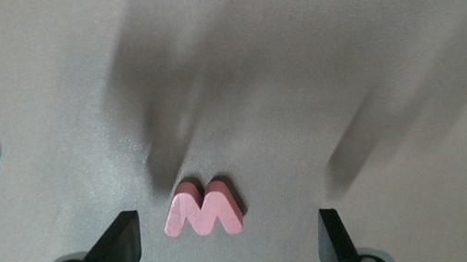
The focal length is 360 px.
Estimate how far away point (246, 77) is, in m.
0.148
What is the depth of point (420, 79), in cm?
14.9
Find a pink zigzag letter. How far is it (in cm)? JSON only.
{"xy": [219, 203], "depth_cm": 15.8}
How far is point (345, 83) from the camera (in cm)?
14.9
